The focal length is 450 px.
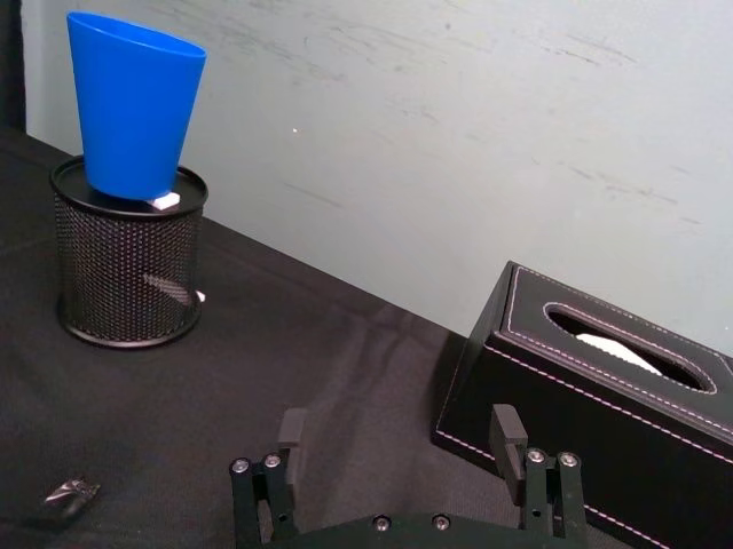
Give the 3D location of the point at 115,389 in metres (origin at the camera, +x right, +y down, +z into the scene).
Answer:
(-0.143, 0.065, 0.256)

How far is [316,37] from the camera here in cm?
65.1

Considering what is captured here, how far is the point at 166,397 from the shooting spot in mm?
262

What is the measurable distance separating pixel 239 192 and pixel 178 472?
0.633 m

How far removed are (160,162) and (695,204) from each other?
2.117 ft

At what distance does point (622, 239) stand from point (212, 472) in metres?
0.613

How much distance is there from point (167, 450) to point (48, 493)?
0.052 metres

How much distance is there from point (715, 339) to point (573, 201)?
28.8cm

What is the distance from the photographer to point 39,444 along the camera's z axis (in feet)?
0.707

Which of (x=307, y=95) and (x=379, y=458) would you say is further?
(x=307, y=95)

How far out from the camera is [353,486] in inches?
9.92

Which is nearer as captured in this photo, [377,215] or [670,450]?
[670,450]

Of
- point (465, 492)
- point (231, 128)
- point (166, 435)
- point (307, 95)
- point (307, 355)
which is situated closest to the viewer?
point (166, 435)

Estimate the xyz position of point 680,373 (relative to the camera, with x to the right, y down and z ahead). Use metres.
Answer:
(0.217, 0.068, 0.307)

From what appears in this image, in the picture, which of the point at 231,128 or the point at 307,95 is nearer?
the point at 307,95

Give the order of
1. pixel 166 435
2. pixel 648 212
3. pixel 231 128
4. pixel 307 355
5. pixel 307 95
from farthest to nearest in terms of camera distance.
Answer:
pixel 231 128 > pixel 307 95 > pixel 648 212 > pixel 307 355 > pixel 166 435

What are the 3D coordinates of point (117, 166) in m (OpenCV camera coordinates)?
(-0.128, -0.056, 0.231)

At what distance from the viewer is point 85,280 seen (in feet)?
0.843

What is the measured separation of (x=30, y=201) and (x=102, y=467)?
29.2 cm

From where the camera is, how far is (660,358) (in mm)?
312

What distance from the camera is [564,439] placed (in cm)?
27.0

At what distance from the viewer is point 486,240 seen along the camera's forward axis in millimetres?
691

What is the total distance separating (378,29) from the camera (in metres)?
0.623
